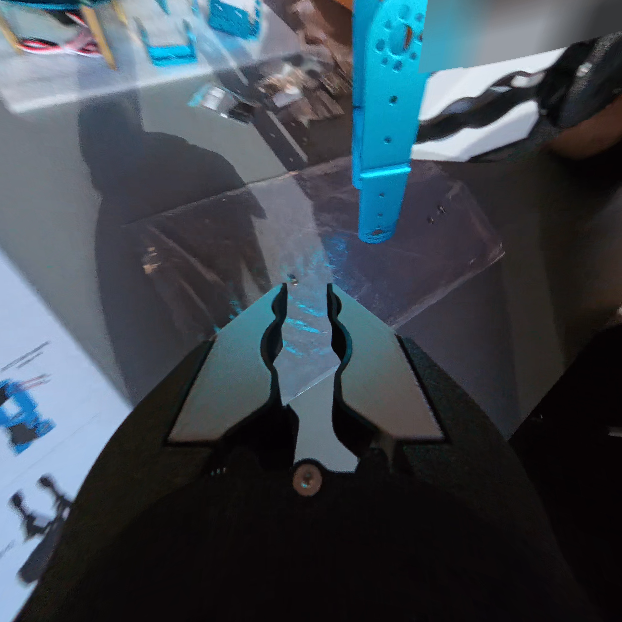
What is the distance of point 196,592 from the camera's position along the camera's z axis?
1.52 inches

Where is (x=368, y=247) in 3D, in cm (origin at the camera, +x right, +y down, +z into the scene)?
(5.2, -5.8, 23.6)

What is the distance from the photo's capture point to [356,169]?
0.149 meters

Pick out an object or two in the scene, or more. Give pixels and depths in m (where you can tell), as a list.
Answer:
- clear plastic sheet (420,269)
- table (50,175): 0.200 m
- printed instruction page (30,420): 0.144 m

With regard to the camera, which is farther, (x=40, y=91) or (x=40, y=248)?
(x=40, y=91)

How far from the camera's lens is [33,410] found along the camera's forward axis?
0.480ft

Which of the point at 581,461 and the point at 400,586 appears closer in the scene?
the point at 400,586

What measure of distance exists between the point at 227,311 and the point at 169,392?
0.119 meters

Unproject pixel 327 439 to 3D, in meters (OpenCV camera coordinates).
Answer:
(0.011, 0.085, 0.172)

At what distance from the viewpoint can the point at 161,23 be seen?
28.3 cm

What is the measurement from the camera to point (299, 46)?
1.051 feet

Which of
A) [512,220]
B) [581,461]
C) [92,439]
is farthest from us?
[512,220]

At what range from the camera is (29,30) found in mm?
239

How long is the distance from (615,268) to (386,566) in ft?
1.393

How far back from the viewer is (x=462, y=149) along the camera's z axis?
161 millimetres

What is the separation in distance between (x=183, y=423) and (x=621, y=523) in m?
0.291

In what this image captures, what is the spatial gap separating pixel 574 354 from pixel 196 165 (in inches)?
14.98

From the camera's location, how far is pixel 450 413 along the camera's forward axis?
69 millimetres
